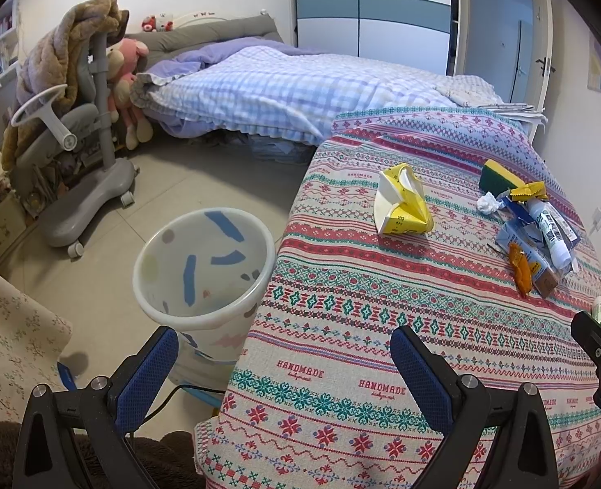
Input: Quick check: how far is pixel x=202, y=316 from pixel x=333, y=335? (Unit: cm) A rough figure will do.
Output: 13
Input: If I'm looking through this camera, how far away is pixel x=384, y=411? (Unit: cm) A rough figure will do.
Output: 16
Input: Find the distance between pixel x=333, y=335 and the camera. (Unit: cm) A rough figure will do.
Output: 21
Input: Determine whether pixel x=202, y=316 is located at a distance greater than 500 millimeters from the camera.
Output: no
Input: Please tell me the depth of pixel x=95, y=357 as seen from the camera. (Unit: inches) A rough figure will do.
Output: 18
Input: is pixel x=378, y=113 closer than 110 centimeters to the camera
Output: yes
